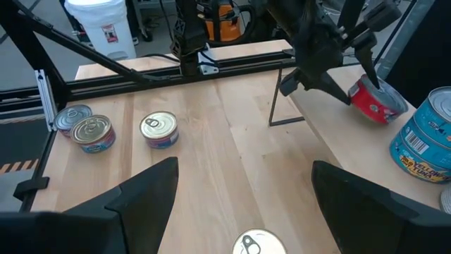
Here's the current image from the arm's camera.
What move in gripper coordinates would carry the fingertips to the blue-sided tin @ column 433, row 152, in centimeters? 23.8 cm right / 6.7 cm down / 14.9 cm forward
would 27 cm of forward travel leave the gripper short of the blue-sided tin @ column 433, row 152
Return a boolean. false
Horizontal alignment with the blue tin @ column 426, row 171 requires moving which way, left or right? right
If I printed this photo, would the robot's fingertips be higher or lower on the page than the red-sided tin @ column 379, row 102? lower
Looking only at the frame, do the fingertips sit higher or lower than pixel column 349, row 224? higher
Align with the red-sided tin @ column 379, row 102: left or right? right
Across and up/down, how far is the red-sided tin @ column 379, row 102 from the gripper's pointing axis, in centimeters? 21.8 cm right / 2.8 cm down
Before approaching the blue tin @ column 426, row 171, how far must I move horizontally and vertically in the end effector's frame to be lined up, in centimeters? 24.6 cm right / 9.8 cm down
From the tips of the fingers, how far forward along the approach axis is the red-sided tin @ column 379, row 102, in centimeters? 23.4 cm
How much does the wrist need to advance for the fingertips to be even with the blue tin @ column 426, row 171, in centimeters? 15.5 cm
